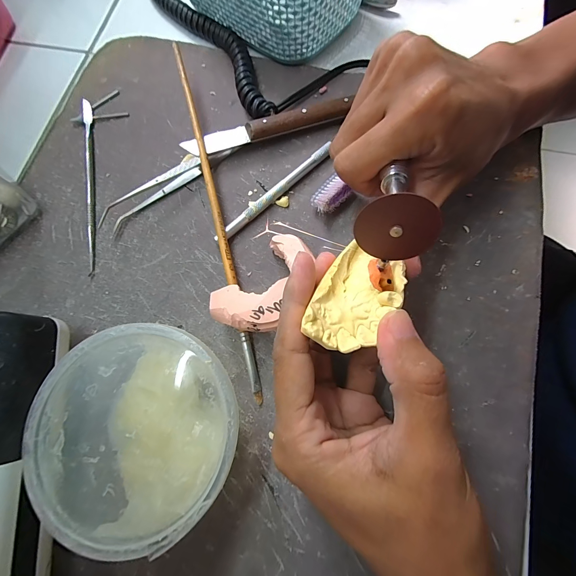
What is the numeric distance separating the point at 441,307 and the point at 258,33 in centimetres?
26.0

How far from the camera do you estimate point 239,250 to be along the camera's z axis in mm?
214

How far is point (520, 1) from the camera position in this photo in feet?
0.87

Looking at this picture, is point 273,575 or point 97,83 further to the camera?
point 97,83

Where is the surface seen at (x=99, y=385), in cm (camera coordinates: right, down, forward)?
(-9.8, 5.1, 15.3)

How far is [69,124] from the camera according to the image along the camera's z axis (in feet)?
0.82

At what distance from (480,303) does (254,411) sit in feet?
0.54

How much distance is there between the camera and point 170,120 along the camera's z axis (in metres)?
0.25

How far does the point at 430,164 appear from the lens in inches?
5.95

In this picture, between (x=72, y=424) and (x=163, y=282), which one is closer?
(x=72, y=424)

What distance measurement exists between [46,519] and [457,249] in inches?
10.85

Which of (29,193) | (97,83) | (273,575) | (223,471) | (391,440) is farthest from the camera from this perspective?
(97,83)

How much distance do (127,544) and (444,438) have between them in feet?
0.48

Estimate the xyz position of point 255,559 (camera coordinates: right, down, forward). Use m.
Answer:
(-0.018, 0.150, 0.163)

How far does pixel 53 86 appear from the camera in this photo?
272mm

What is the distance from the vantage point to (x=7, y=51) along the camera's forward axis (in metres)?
0.28

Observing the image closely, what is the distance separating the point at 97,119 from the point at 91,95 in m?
0.03

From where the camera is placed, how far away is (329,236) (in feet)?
0.70

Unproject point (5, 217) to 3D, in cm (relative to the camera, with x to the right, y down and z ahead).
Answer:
(-21.1, -5.2, 22.0)

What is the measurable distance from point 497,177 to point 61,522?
1.096 feet

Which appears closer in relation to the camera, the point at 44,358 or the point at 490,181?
the point at 44,358

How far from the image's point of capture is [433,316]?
195 mm

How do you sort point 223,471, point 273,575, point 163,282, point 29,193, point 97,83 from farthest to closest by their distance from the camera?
1. point 97,83
2. point 29,193
3. point 163,282
4. point 273,575
5. point 223,471
